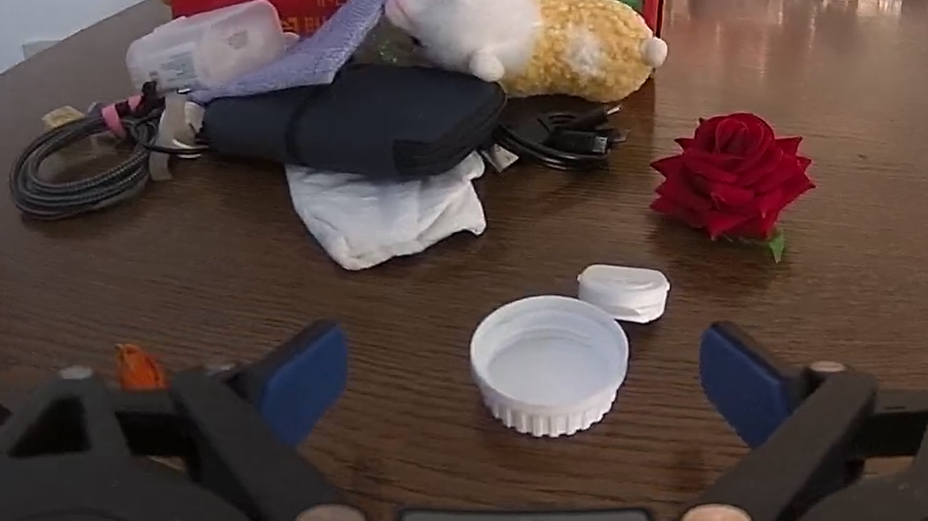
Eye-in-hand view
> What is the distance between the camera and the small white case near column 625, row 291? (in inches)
Around 7.5in.
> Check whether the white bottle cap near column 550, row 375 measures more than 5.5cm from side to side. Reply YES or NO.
NO.
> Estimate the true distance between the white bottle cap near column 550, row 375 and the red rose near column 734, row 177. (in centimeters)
It comes to 10.7cm.
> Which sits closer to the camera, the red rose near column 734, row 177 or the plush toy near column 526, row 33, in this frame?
The red rose, by the look of it.
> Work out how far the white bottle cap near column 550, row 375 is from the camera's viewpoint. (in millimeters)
Roughly 164mm from the viewpoint.
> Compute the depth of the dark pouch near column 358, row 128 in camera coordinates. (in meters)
0.249m.
